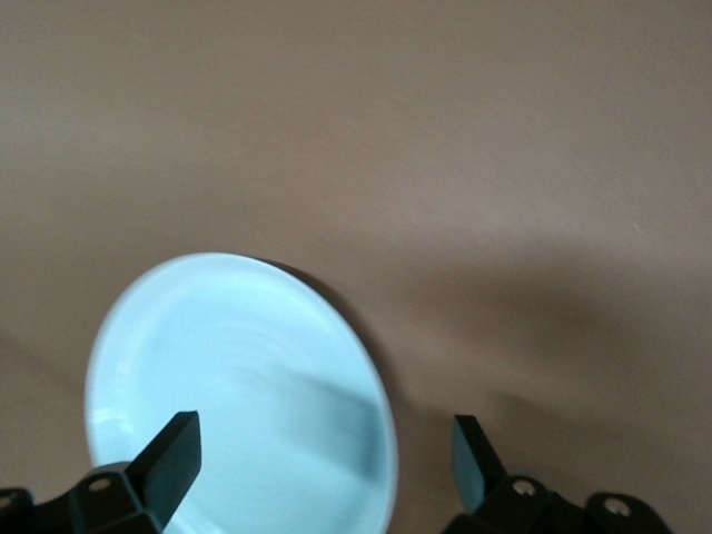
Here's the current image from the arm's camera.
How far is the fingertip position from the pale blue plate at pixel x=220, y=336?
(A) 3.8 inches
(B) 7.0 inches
(A) 3.8 inches
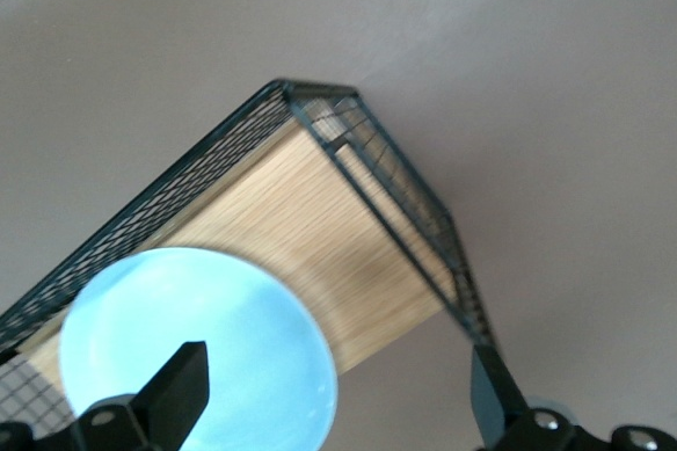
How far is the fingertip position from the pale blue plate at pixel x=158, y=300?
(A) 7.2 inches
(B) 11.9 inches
(A) 7.2 inches
